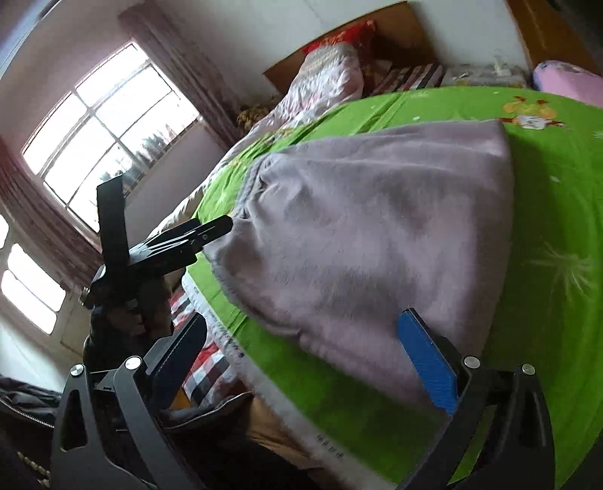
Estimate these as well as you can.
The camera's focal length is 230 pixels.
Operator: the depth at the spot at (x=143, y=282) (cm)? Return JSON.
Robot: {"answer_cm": 15.8}
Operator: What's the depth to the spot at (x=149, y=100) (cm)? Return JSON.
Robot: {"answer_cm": 164.7}
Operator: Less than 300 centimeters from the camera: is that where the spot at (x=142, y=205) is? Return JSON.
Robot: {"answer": true}
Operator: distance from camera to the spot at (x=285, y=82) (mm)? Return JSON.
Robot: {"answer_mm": 1692}
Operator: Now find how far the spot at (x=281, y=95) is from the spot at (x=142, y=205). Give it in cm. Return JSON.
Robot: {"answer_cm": 165.6}
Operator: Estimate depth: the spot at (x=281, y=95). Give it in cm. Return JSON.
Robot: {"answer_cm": 185.7}
